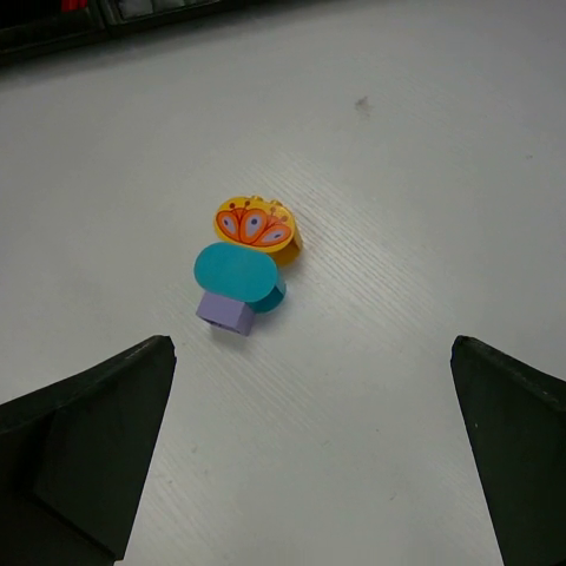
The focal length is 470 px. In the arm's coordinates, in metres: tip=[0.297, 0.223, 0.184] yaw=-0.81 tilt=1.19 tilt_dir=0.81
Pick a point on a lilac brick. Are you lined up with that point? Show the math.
Lilac brick: pixel (221, 311)
Where the gripper would land if lowered straight down: (348, 397)
Offset right in the picture: about -0.084 m
Offset up in the picture: about 0.055 m
Picture right, in the arm's axes = (cos(yaw), sin(yaw)) = (cos(-0.81), sin(-0.81)) = (0.689, -0.724)
Picture up, in the arm's axes = (-sin(yaw), cos(yaw)) = (0.724, 0.689)
Move = offset right * picture right + offset up * picture up = -0.084 * (0.689, -0.724) + 0.055 * (0.724, 0.689) = (-0.018, 0.099) m
New position = tip + move = (0.297, 0.223) + (-0.018, 0.099) = (0.279, 0.322) m
Distance to move = sqrt((-0.018)^2 + 0.099^2) = 0.101 m
Lined up (within 0.02 m)? 0.101 >= 0.02, so no
